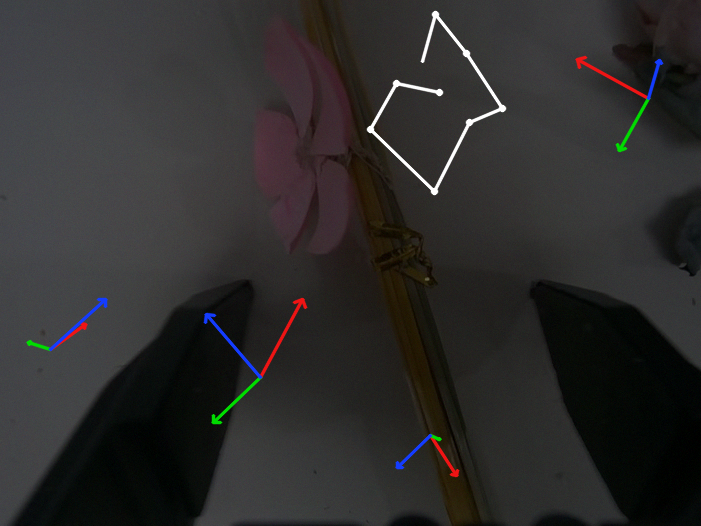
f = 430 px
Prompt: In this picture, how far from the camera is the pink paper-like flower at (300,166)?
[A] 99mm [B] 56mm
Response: A

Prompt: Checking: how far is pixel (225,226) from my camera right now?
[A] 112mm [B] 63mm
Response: A

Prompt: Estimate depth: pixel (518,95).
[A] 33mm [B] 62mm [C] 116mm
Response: C

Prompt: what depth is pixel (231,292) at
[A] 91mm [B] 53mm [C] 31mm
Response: A

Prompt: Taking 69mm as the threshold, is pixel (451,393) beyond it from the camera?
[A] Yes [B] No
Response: A

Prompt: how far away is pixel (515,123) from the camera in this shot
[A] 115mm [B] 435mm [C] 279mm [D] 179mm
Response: A

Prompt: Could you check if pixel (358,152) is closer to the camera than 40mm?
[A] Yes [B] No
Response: B

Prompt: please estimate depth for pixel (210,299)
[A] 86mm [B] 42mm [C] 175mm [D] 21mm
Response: A

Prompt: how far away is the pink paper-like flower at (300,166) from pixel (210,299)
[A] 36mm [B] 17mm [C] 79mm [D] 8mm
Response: A

